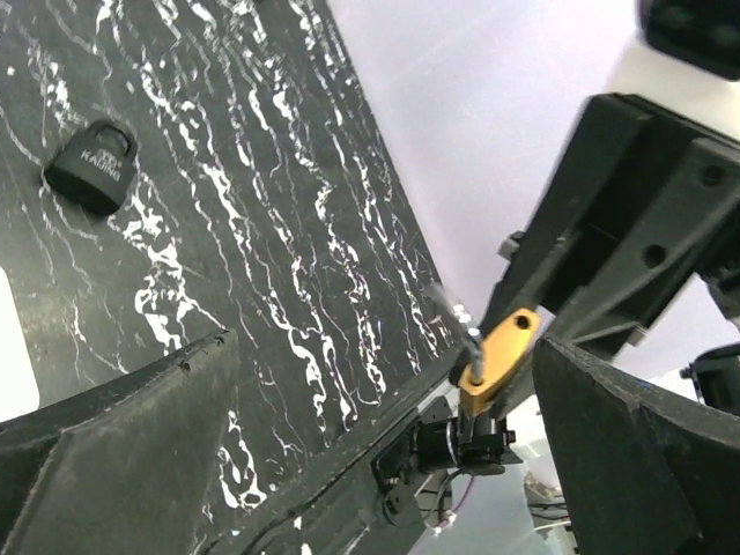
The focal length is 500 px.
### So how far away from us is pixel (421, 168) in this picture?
Pixel (421, 168) sits about 87.6 centimeters away.

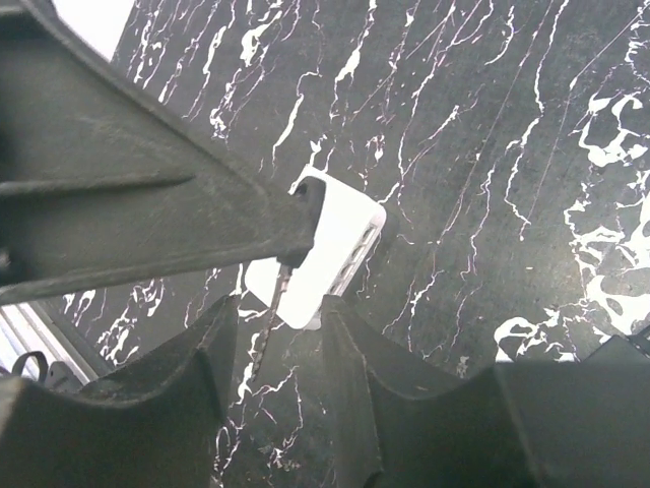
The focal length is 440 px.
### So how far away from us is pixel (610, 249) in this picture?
Pixel (610, 249) sits about 24.1 centimeters away.

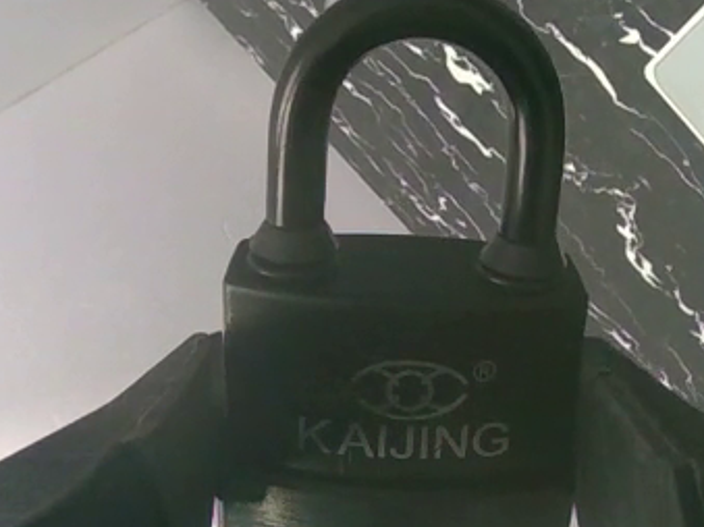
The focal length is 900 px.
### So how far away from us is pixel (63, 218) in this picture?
Pixel (63, 218) sits about 81.6 centimeters away.

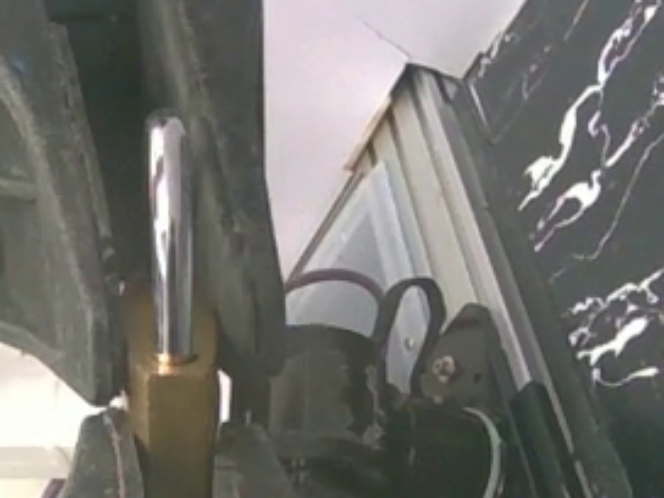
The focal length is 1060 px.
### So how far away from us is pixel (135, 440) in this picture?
Pixel (135, 440) sits about 12.7 centimeters away.

